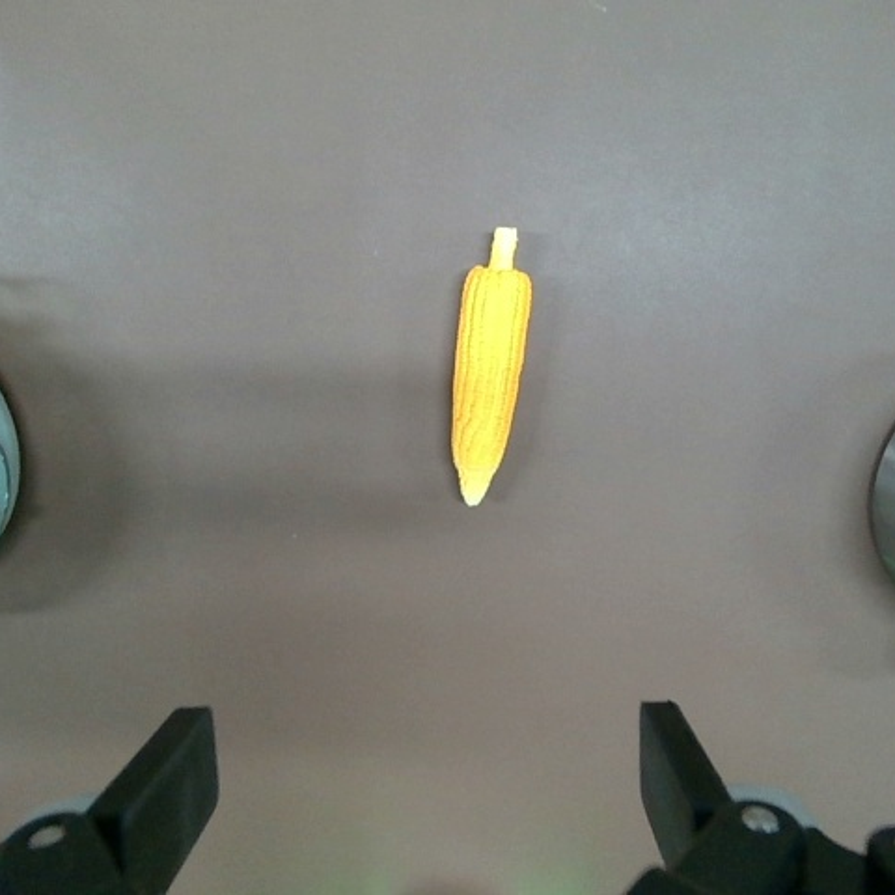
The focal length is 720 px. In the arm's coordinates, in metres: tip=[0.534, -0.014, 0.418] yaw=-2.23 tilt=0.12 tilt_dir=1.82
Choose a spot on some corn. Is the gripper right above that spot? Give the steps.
Corn: at (496, 297)
Where the gripper would land: (494, 425)
Gap right in the image ≈ 0.003 m
Gap up in the image ≈ 0.093 m
Image right, in the arm's axes = (cos(yaw), sin(yaw)) = (cos(-2.23), sin(-2.23)) = (-0.612, -0.790)
Image up, in the arm's axes = (-sin(yaw), cos(yaw)) = (0.790, -0.612)
Move = gap right × image right + gap up × image up = 0.003 × (-0.612, -0.790) + 0.093 × (0.790, -0.612) = (0.072, -0.059) m
Target = tip + move = (0.534, -0.014) + (0.072, -0.059) = (0.606, -0.073) m
Length of the move = √(0.072² + (-0.059)²) = 0.093 m
Lined up (within 0.02 m)? 0.093 ≥ 0.02, so no
